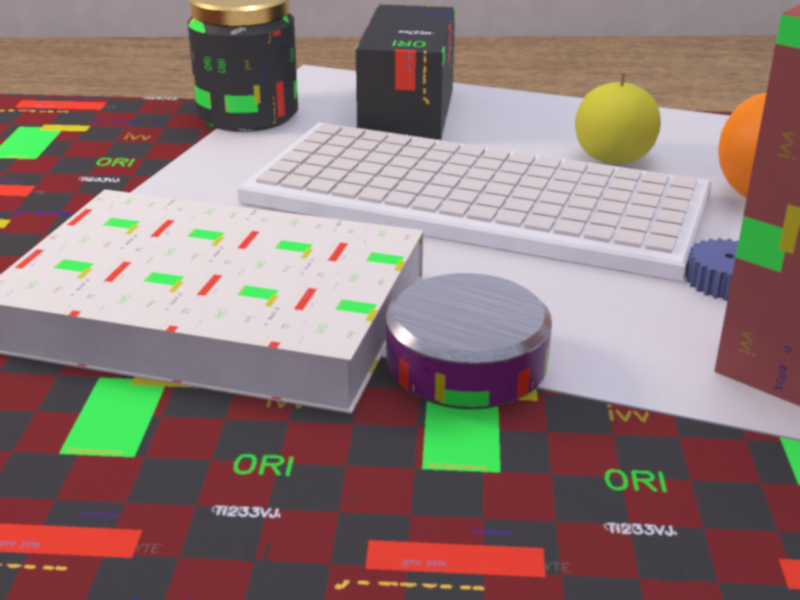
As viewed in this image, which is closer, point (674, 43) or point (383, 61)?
point (383, 61)

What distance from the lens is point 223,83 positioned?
0.818 metres

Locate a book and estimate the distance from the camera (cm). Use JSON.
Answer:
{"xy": [212, 297], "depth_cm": 55.8}

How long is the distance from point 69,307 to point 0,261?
0.139m

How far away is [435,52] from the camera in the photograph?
2.580 feet

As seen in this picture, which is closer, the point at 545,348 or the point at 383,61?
the point at 545,348

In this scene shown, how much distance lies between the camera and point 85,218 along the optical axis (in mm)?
638

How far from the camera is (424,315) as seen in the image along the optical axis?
0.537 metres

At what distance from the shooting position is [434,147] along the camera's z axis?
0.774 metres

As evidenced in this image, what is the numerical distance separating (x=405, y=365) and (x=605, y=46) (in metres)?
2.784

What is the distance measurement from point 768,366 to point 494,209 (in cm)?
21.7

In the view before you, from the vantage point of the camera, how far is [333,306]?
55.0cm

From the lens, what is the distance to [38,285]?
0.568 meters

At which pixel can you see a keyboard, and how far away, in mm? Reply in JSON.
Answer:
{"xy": [489, 198], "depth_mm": 699}

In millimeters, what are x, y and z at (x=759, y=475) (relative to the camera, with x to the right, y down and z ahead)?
(165, 81, 487)

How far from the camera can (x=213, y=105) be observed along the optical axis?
2.729 feet

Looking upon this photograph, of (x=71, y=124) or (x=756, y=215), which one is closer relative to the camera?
(x=756, y=215)

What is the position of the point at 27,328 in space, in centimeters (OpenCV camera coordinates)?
(-19.6, 1.5, 55.7)

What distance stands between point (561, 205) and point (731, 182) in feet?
0.410
